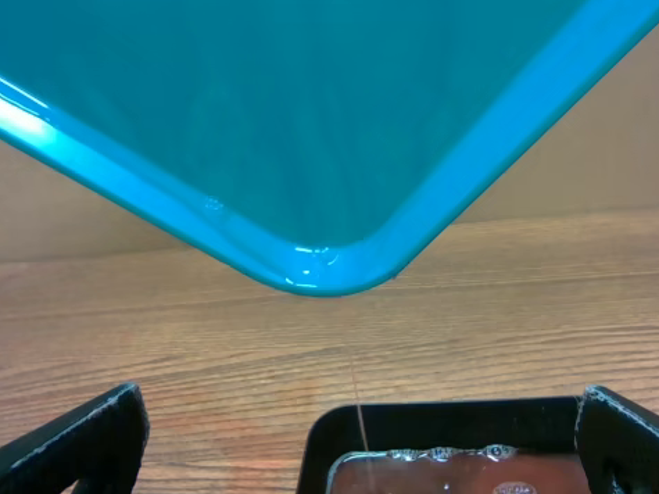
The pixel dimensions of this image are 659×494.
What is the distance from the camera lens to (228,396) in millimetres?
378

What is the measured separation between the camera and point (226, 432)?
13.43 inches

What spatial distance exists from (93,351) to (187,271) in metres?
0.167

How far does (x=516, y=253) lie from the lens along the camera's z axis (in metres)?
0.516

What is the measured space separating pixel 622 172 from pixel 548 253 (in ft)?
0.641

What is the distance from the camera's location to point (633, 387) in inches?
12.20

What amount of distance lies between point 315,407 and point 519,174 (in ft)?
1.391

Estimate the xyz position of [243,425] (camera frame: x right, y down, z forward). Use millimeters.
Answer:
(-64, 134, 344)

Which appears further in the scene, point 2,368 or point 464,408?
point 2,368

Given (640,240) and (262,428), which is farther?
(640,240)

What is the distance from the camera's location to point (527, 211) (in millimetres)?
612

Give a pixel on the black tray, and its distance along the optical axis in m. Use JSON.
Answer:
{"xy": [322, 426], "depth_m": 0.274}

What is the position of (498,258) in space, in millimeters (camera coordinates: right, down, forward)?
(196, 14, 509)

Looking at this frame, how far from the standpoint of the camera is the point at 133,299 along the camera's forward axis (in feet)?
1.839

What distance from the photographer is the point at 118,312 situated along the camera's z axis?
0.534 m

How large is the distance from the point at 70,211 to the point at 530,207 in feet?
2.202

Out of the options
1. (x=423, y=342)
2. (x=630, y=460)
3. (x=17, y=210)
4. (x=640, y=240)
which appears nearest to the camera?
(x=630, y=460)

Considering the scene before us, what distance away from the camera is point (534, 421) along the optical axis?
10.34 inches
